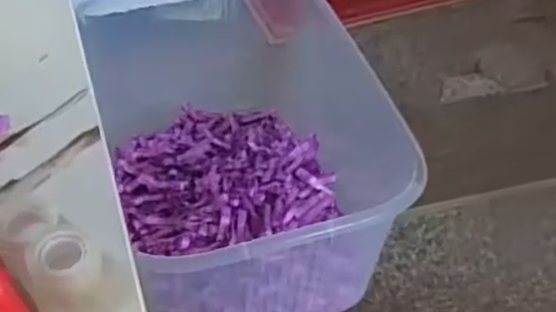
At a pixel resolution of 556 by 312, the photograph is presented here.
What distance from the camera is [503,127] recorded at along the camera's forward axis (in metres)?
1.641

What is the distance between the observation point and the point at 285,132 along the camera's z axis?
1067 mm

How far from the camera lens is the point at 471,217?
1505 millimetres

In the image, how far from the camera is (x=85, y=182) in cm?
48.4

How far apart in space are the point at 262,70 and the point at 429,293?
561 millimetres

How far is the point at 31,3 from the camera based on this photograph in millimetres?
647

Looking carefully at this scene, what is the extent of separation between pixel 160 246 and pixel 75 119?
34.6 cm

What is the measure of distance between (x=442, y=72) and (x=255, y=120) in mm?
892

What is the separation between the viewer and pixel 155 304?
2.555 feet

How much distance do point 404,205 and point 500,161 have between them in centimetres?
101.0

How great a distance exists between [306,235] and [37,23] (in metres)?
0.334

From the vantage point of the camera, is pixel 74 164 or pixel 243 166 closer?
pixel 74 164

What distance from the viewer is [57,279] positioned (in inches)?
16.32

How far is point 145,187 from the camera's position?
91.8 cm

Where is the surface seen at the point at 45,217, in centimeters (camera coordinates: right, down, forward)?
(-16.7, 4.4, 45.3)

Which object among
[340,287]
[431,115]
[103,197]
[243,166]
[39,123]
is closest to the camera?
[103,197]

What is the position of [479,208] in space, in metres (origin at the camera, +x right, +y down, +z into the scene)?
(0.460, 0.123, 1.540)

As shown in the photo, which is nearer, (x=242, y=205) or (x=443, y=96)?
(x=242, y=205)

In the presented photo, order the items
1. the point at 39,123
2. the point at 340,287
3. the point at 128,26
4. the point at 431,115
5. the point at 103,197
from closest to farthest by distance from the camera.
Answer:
the point at 103,197 < the point at 39,123 < the point at 340,287 < the point at 128,26 < the point at 431,115

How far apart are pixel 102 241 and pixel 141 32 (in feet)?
2.356

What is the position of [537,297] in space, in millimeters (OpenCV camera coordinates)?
(515, 284, 1331)

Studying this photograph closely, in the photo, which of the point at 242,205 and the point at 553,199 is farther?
the point at 553,199

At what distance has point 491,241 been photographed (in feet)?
4.738
